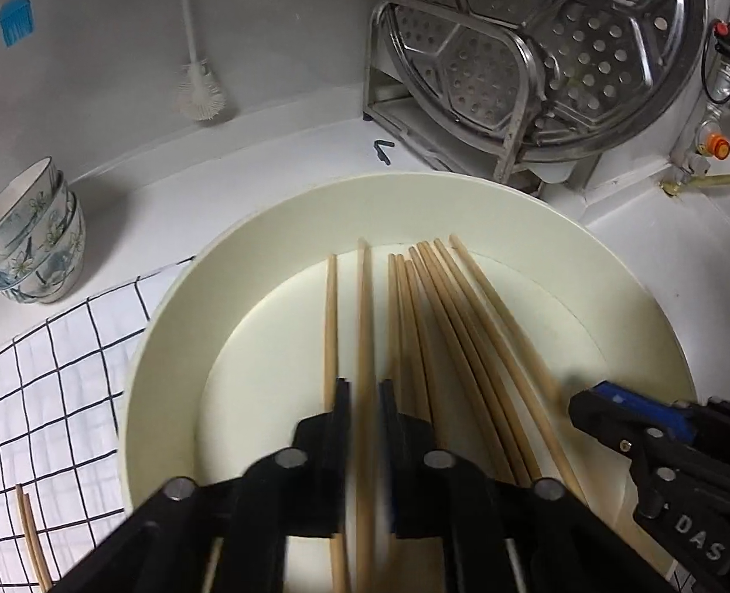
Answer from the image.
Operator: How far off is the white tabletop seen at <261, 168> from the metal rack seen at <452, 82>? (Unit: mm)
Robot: 208 millimeters
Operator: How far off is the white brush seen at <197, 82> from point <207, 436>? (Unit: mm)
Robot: 310 millimeters
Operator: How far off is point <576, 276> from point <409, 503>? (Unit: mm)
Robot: 207 millimeters
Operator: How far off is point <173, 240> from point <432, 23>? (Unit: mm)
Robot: 309 millimeters
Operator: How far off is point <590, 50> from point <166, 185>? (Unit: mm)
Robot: 404 millimeters
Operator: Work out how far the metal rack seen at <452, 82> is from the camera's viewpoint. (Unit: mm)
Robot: 278 millimeters
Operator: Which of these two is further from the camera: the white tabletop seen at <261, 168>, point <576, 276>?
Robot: the white tabletop seen at <261, 168>
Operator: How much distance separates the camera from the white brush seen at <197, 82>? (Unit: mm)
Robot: 274 millimeters
